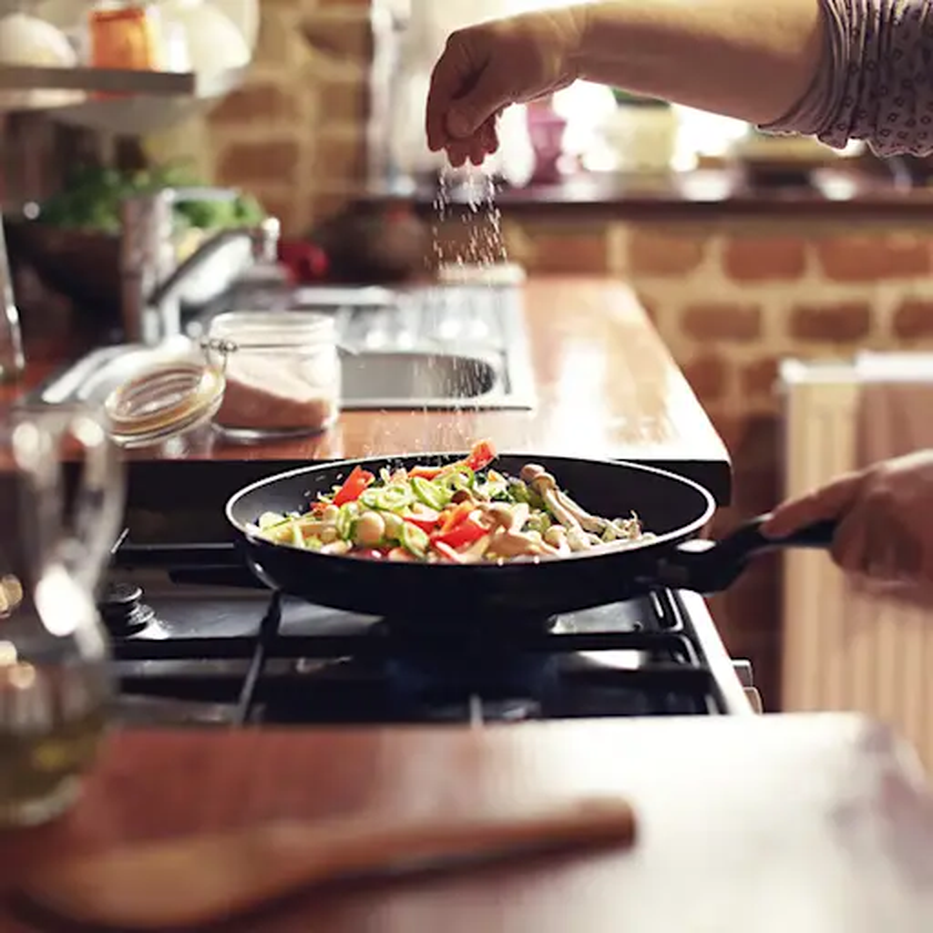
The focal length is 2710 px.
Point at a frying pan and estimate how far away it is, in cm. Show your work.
Pixel: (511, 580)
Edge pixels: (248, 553), (828, 542)
Span in pixels = √((828 − 248)² + (553 − 542)²) = 580 px
Real span ≈ 34.4 cm
Distance from the camera = focal length × real span ÷ span in pixels = 2710 × 34.4 ÷ 580 = 160.7 cm
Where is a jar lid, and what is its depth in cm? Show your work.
Pixel: (168, 399)
Edge pixels: (110, 430), (225, 367)
Span in pixels = √((225 − 110)² + (430 − 367)²) = 131 px
Real span ≈ 9.8 cm
Distance from the camera = focal length × real span ÷ span in pixels = 2710 × 9.8 ÷ 131 = 202.7 cm
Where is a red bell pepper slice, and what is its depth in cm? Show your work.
Pixel: (461, 534)
Edge pixels: (434, 542), (485, 527)
Span in pixels = √((485 − 434)² + (542 − 527)²) = 53 px
Real span ≈ 3.3 cm
Distance from the camera = focal length × real span ÷ span in pixels = 2710 × 3.3 ÷ 53 = 168.7 cm
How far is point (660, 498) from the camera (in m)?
1.78
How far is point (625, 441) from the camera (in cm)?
204.0
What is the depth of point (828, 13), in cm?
198.8
